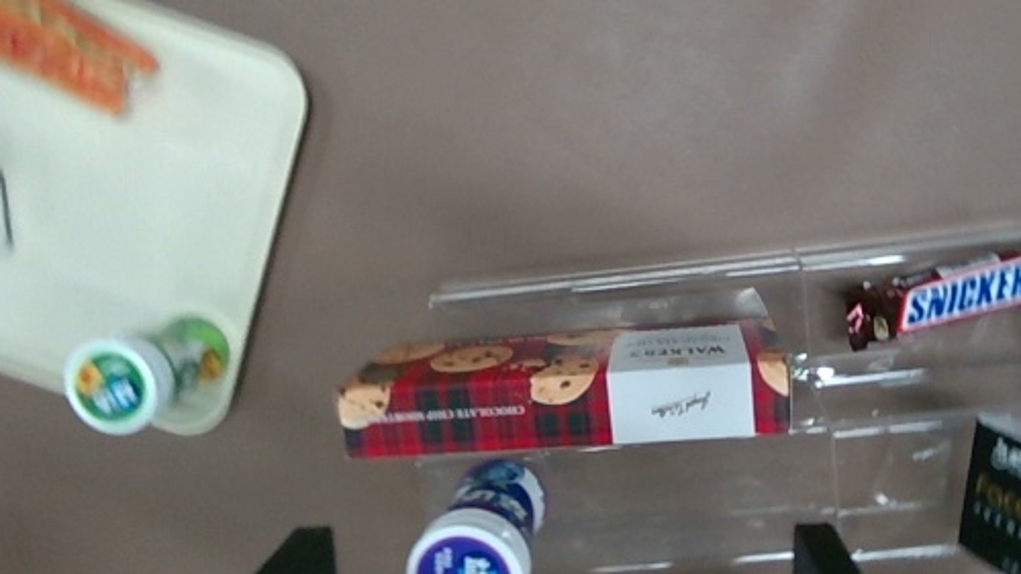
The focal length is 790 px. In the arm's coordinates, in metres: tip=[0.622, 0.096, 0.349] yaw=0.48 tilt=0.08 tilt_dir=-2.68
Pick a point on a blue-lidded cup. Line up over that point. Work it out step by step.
Blue-lidded cup: at (468, 564)
Going straight down, the gripper lands at: (654, 275)
Offset right in the picture ≈ -0.079 m
Offset up in the picture ≈ -0.108 m
Picture right, in the arm's axes = (cos(yaw), sin(yaw)) = (cos(0.48), sin(0.48)) = (0.887, 0.462)
Picture up, in the arm's axes = (-sin(yaw), cos(yaw)) = (-0.462, 0.887)
Move = offset right × picture right + offset up × picture up = -0.079 × (0.887, 0.462) + (-0.108) × (-0.462, 0.887) = (-0.020, -0.132) m
Target = tip + move = (0.622, 0.096) + (-0.020, -0.132) = (0.602, -0.036) m
Distance to move = √((-0.020)² + (-0.132)²) = 0.134 m
Lined up already (within 0.02 m)? 0.134 ≥ 0.02, so no
